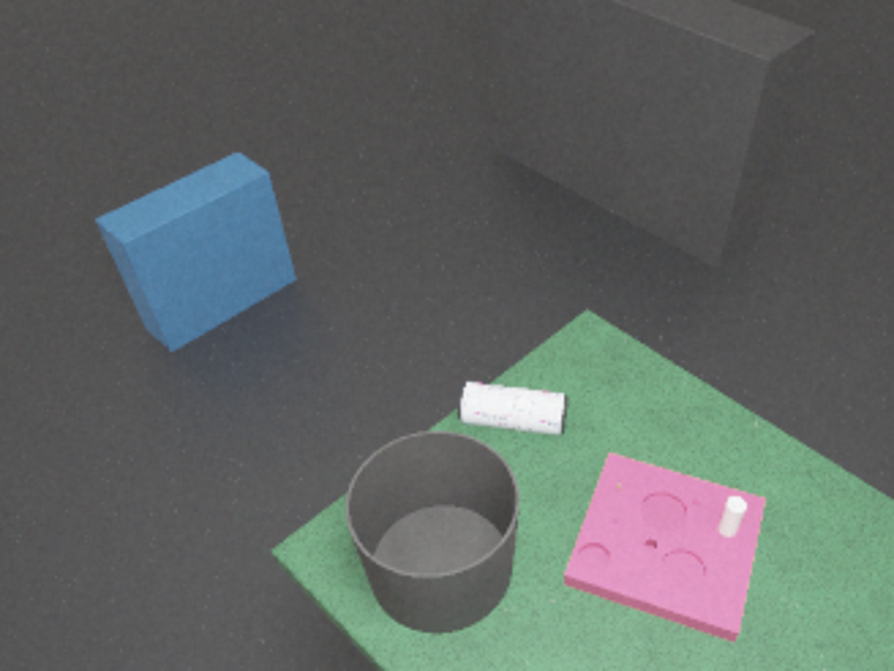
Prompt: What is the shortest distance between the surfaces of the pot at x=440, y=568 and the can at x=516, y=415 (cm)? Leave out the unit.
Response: 10.9

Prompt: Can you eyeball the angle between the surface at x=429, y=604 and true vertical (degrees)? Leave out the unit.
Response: 3

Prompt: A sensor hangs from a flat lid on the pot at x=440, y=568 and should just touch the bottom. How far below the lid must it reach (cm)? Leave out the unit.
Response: 13.0

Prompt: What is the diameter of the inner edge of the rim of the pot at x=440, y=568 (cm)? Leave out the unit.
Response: 16.7

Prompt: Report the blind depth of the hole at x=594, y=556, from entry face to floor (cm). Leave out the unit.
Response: 1.0

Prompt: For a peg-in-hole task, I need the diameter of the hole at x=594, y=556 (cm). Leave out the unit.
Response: 3.5

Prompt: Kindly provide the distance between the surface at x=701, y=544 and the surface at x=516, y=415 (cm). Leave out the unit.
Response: 26.7

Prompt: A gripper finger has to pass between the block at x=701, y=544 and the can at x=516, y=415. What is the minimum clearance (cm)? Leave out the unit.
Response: 6.3

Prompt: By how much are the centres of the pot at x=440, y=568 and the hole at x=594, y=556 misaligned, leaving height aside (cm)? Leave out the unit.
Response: 17.0

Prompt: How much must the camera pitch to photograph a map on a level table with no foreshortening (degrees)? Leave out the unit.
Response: 45

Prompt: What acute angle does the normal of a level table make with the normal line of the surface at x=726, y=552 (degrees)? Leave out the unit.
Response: 0

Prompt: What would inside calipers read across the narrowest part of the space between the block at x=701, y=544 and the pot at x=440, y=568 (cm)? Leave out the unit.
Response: 5.7

